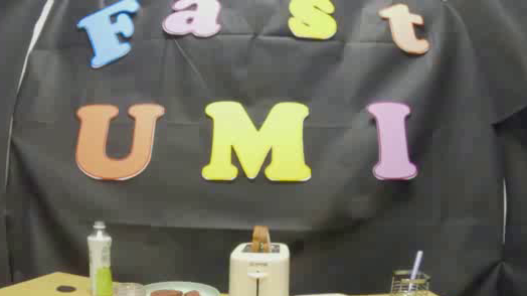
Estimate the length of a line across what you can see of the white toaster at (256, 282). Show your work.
True span ≈ 11.7 cm
Edges: (229, 282), (288, 282)
Span in the image = 288 − 229 = 59 px
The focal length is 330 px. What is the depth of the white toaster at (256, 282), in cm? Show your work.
Depth = focal length × true span ÷ span in the image = 330 × 11.7 ÷ 59 = 65.4 cm
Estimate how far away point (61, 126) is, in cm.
97.8
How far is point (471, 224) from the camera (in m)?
0.89
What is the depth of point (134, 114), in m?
1.01
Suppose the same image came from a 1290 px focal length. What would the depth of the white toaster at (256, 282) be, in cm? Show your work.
Depth = focal length × true span ÷ span in the image = 1290 × 11.7 ÷ 59 = 255.8 cm
